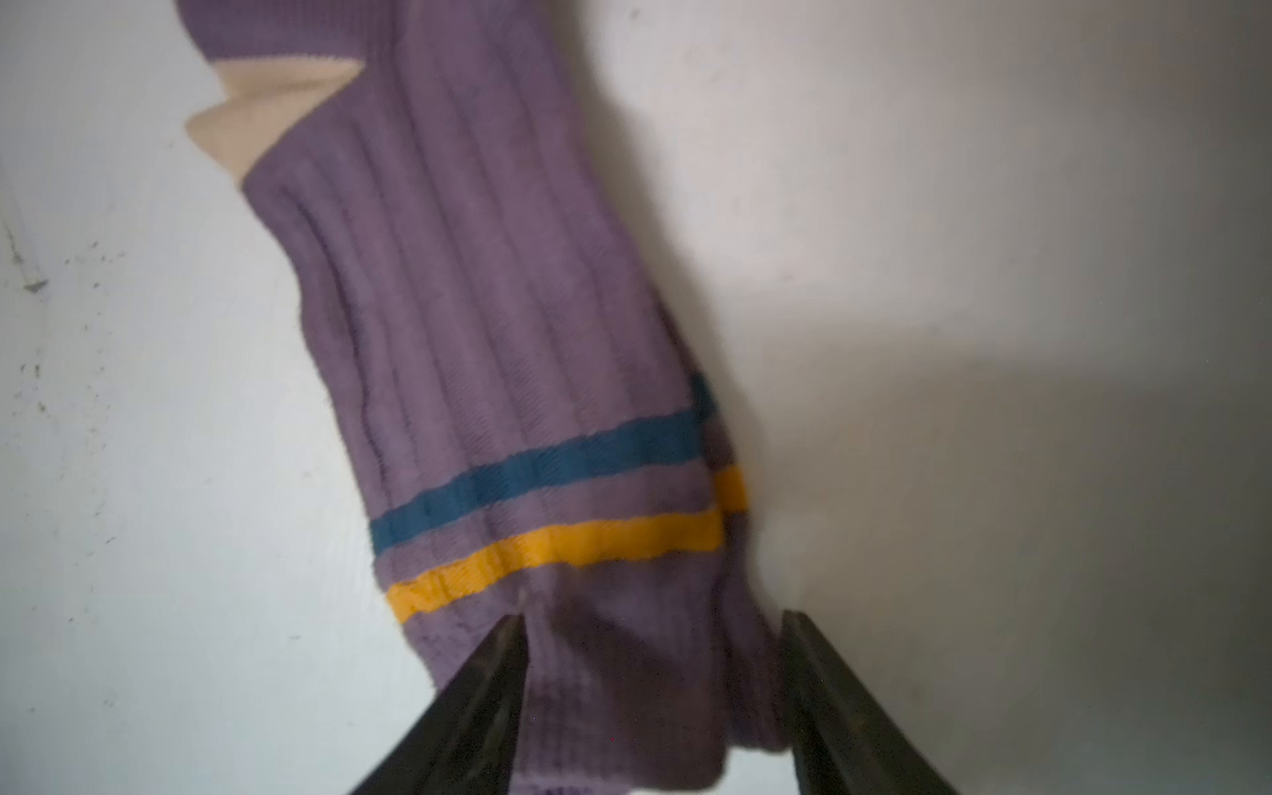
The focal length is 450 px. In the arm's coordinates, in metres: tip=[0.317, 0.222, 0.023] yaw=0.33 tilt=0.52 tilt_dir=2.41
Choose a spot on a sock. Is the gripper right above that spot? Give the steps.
Sock: at (540, 456)
Where the gripper would land: (648, 638)
Error right in the image ≈ -0.025 m
Error up in the image ≈ 0.036 m
Image right, in the arm's axes = (cos(yaw), sin(yaw)) = (cos(0.33), sin(0.33)) = (0.946, 0.324)
Image up, in the arm's axes = (-sin(yaw), cos(yaw)) = (-0.324, 0.946)
Move = error right × image right + error up × image up = -0.025 × (0.946, 0.324) + 0.036 × (-0.324, 0.946) = (-0.035, 0.026) m
New position = tip + move = (0.317, 0.222) + (-0.035, 0.026) = (0.282, 0.248) m
Distance to move = √((-0.035)² + 0.026²) = 0.044 m
Lined up (within 0.02 m)? 0.044 ≥ 0.02, so no
